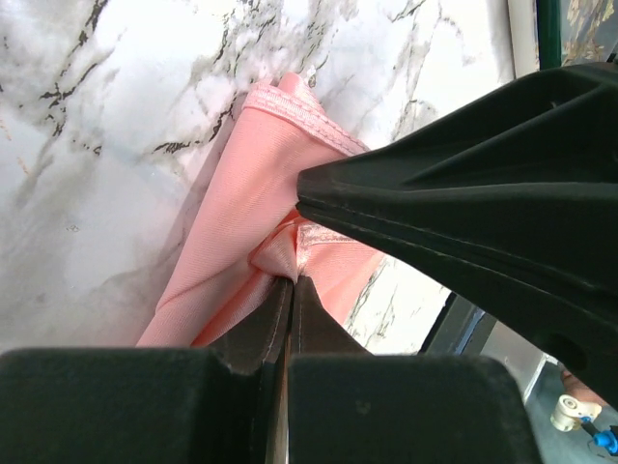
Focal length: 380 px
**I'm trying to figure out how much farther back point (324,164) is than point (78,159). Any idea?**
24 mm.

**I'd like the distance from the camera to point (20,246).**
92 mm.

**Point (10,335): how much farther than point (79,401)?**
65 mm.

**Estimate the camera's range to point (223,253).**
121 mm.

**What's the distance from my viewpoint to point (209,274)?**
122 mm.

